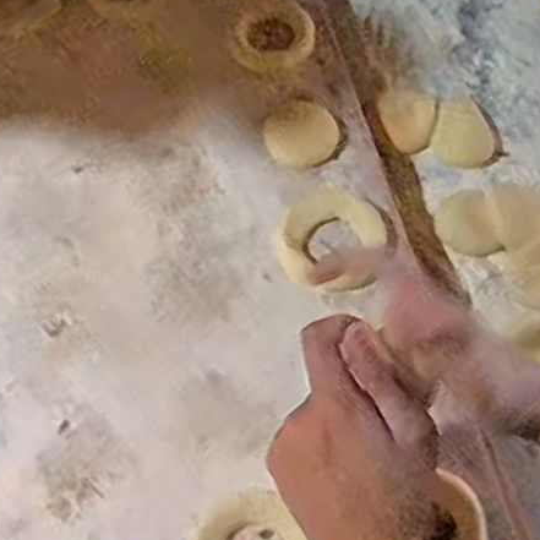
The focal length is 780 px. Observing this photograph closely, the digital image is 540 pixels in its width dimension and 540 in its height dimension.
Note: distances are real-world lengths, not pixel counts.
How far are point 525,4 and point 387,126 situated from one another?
0.196 m

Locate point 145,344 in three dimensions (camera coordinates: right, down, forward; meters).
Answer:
(-0.090, 0.054, 0.577)

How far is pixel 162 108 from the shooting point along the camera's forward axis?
662 mm

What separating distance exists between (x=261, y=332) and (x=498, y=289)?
0.194m

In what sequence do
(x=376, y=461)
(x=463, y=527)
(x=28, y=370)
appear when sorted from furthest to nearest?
(x=28, y=370) → (x=463, y=527) → (x=376, y=461)

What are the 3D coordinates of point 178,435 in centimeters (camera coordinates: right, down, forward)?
(-6.3, 11.3, 54.6)

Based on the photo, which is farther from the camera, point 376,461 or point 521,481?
point 521,481

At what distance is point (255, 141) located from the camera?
639mm

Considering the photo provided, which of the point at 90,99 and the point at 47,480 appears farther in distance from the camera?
the point at 90,99

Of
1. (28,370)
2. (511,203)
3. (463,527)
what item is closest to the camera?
(463,527)

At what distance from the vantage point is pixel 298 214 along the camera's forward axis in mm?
606

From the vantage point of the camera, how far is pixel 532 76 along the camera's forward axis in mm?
698

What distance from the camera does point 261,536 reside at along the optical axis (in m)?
0.516

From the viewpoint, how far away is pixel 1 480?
1.783 ft

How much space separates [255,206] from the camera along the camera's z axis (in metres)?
0.615

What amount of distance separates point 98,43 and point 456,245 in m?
0.358

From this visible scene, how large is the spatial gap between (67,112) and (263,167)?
181mm

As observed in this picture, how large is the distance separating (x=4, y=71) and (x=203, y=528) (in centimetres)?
42.7

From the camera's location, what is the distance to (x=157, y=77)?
67.4 centimetres

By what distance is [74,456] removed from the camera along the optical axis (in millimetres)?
547

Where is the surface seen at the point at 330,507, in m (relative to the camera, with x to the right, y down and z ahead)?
(0.030, 0.120, 0.402)

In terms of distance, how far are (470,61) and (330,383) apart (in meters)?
0.424

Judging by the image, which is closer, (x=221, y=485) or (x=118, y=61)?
(x=221, y=485)
